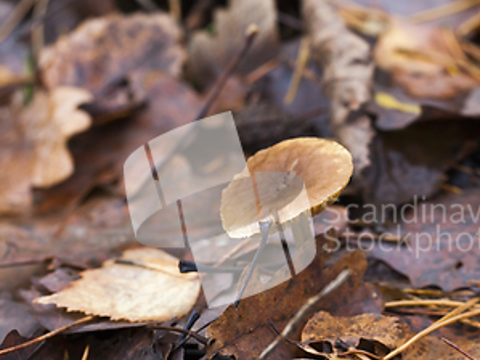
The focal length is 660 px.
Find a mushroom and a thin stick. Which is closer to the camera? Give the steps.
Mushroom: pixel (283, 188), depth ≈ 16.8 cm
Thin stick: pixel (284, 335), depth ≈ 13.7 cm
Comparison: 13.7 < 16.8
Closer: thin stick
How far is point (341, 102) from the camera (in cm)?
23.0
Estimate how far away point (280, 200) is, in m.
0.166
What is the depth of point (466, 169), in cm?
23.4
